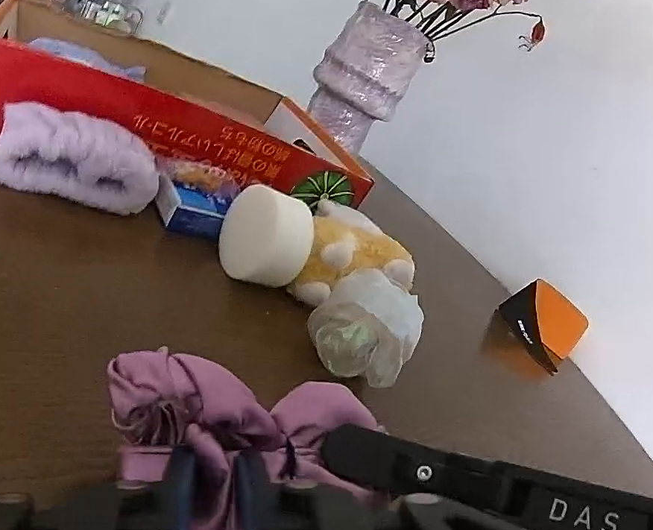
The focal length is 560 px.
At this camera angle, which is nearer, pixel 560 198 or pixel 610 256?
pixel 610 256

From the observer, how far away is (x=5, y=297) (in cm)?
21.3

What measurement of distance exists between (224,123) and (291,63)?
40.18 inches

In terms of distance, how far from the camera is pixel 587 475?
16.84 inches

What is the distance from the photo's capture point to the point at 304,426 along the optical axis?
16.3cm

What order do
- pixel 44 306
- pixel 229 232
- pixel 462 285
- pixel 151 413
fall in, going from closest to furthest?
pixel 151 413 → pixel 44 306 → pixel 229 232 → pixel 462 285

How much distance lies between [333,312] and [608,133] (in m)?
0.641

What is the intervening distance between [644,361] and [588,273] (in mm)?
147

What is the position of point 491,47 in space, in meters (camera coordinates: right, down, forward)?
(0.302, -0.382, 0.903)

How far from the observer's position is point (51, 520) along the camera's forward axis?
7.2cm

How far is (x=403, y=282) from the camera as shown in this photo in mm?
379

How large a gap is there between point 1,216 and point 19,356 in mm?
107

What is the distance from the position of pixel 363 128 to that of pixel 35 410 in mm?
720

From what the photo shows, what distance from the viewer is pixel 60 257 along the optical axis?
0.261 metres

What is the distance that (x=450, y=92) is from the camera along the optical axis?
956 mm

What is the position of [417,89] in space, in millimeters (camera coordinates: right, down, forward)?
(179, -331, 1012)

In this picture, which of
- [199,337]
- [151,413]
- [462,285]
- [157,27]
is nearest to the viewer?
[151,413]

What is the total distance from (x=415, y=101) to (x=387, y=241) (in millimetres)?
692

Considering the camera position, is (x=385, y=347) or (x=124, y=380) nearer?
(x=124, y=380)

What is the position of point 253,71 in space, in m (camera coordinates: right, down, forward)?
(-0.178, -0.523, 1.428)

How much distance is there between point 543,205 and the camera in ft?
2.636

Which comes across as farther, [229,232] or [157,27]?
[157,27]

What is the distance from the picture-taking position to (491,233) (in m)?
0.861
